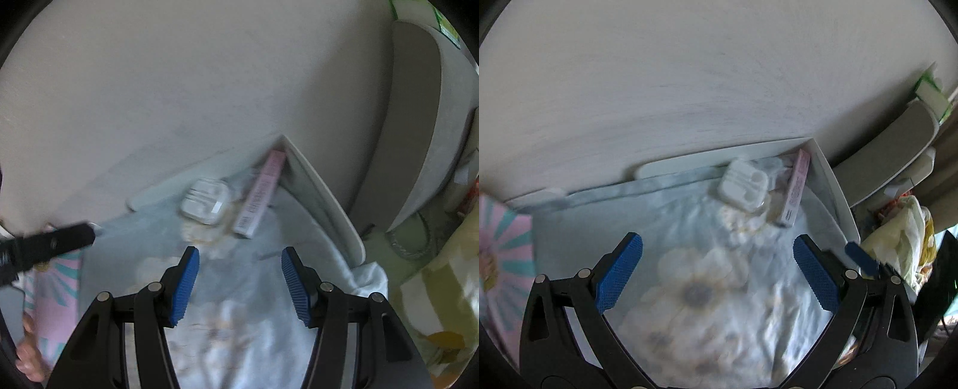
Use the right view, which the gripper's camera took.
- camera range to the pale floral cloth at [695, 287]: 0.191 m.
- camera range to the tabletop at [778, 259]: 0.219 m.
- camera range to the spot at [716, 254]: 0.210 m.
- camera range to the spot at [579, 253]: 0.169 m.
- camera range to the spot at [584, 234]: 0.180 m.
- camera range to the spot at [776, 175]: 0.264 m.
